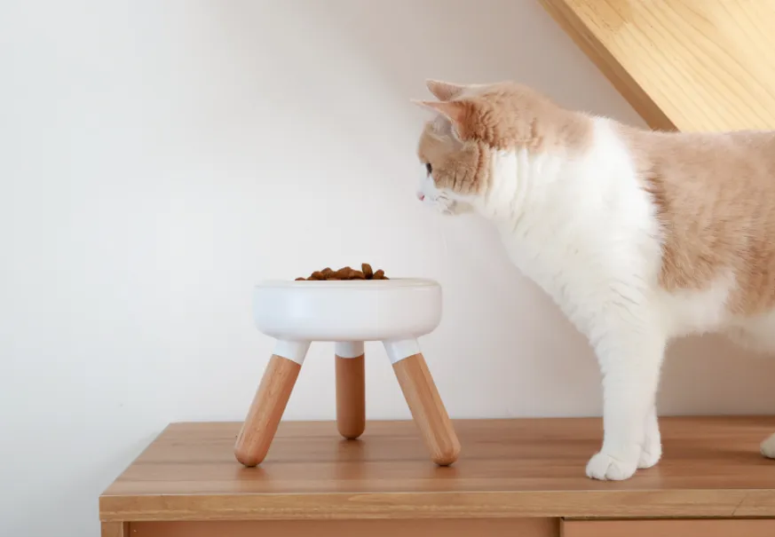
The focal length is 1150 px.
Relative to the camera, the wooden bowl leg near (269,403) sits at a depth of 89.8 centimeters.
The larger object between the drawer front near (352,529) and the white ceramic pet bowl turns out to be the drawer front.
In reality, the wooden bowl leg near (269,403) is 2.6 centimeters wide.
